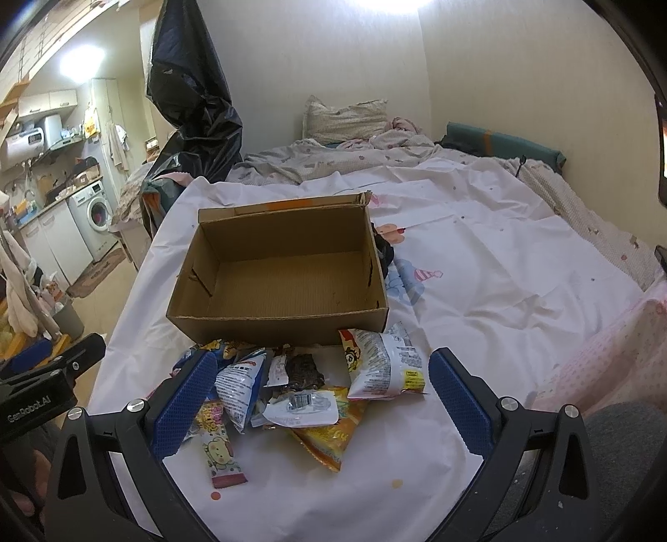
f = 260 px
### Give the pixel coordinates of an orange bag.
(329, 434)

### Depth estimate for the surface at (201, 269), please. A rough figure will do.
392 mm

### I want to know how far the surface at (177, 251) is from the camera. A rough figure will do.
544 mm

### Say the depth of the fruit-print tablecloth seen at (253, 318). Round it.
I can't answer that: there isn't a fruit-print tablecloth in the photo.

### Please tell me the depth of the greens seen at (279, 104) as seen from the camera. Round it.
I don't see the greens anywhere in the frame.

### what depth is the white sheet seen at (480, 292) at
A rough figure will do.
361 mm

